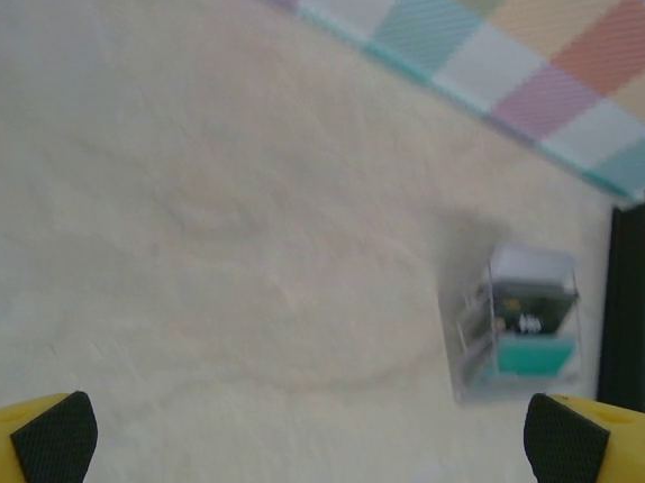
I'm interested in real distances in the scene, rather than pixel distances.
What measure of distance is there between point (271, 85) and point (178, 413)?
0.287m

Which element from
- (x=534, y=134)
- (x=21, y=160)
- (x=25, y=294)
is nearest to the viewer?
(x=25, y=294)

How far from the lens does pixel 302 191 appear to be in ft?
1.231

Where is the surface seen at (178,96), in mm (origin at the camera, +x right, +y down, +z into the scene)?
(-117, -118, 355)

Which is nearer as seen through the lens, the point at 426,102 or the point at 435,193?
the point at 435,193

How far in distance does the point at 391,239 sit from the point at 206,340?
188 mm

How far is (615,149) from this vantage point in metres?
0.569

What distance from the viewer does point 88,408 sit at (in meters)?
0.088

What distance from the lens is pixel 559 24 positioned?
446 millimetres

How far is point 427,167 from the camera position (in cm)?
45.6

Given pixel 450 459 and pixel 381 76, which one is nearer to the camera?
pixel 450 459

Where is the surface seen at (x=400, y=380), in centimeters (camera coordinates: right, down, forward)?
(6.2, 11.0, 35.0)

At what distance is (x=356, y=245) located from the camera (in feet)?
1.247

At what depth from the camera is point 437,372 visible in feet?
1.209

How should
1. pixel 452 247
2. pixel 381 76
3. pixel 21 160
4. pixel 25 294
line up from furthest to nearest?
1. pixel 381 76
2. pixel 452 247
3. pixel 21 160
4. pixel 25 294

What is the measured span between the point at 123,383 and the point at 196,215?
12.7 cm

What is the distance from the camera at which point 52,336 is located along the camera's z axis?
255 millimetres

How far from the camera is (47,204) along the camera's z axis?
281mm

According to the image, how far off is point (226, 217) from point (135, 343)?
0.113 metres

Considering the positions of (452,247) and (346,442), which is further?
(452,247)

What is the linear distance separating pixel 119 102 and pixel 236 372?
22.0 cm

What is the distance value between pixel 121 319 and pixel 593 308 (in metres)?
0.479

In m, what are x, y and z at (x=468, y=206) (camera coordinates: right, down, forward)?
(0.150, -0.036, 0.461)
